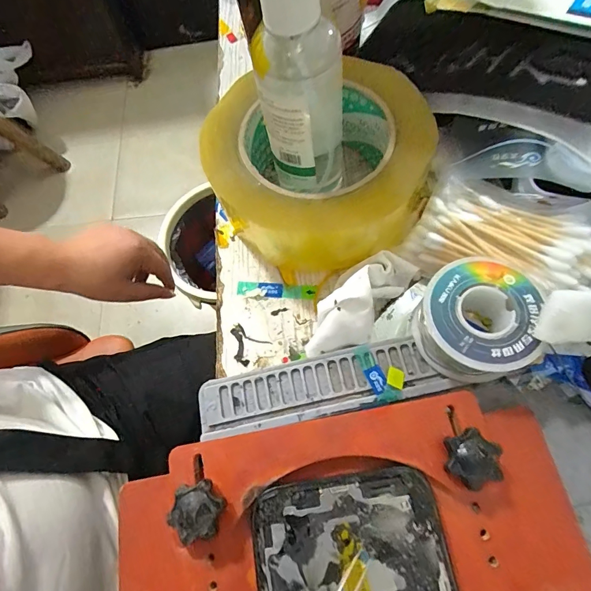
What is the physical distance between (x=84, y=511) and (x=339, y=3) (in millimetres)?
395

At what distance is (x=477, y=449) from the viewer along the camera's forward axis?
15.5 centimetres

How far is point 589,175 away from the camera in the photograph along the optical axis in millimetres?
171

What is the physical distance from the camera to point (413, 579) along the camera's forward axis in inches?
5.91

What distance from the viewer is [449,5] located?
213 millimetres

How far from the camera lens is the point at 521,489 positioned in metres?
0.166

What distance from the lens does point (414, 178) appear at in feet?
0.616

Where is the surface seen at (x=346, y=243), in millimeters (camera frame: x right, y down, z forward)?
(28, -28, 206)

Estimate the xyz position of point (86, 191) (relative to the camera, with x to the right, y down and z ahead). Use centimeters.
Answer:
(-68.7, -34.2, 124.1)

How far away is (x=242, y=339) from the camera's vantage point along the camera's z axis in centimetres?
21.4

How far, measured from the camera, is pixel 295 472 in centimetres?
16.6

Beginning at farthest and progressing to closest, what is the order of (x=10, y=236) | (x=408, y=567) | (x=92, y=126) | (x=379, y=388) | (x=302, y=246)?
(x=92, y=126), (x=10, y=236), (x=302, y=246), (x=379, y=388), (x=408, y=567)

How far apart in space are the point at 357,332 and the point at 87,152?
4.425 ft

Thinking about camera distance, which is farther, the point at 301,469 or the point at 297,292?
the point at 297,292

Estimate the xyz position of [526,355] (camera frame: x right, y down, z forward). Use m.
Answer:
(0.099, 0.026, 0.162)

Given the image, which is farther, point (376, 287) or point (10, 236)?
point (10, 236)

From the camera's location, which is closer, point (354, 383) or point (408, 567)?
point (408, 567)

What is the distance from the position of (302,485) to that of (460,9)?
0.261 m

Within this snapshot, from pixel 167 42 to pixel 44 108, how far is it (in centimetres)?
52.8

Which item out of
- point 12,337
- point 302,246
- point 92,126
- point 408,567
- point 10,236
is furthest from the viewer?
point 92,126

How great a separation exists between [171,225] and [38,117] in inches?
31.71

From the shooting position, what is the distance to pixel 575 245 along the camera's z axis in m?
0.171

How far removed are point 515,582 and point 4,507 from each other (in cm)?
30.6
